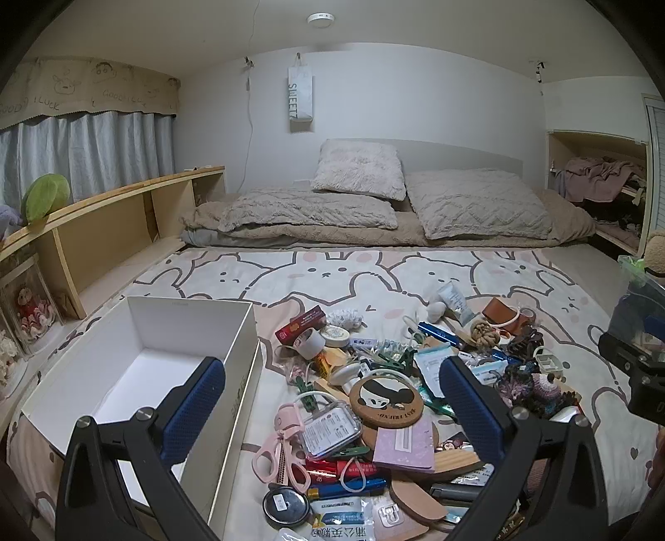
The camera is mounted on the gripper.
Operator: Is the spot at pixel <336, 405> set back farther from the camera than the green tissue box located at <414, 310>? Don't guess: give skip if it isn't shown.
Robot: skip
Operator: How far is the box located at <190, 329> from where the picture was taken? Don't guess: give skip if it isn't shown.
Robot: 38.3 cm
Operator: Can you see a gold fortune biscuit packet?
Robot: nope
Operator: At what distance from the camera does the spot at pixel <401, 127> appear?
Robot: 107.3 cm
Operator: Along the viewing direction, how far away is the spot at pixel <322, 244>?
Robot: 90.2 cm
